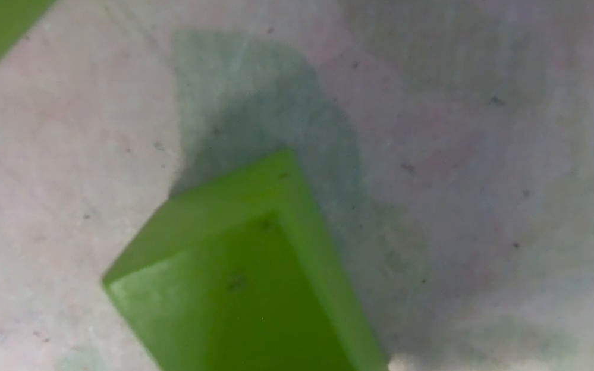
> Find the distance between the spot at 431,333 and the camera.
roughly 98 millimetres
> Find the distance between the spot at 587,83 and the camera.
roughly 78 millimetres
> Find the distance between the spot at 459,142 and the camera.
roughly 82 millimetres
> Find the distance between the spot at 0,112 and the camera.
roughly 80 millimetres
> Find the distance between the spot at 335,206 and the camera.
roughly 87 millimetres
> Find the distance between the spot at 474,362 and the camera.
roughly 102 millimetres
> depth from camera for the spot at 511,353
roughly 101 millimetres
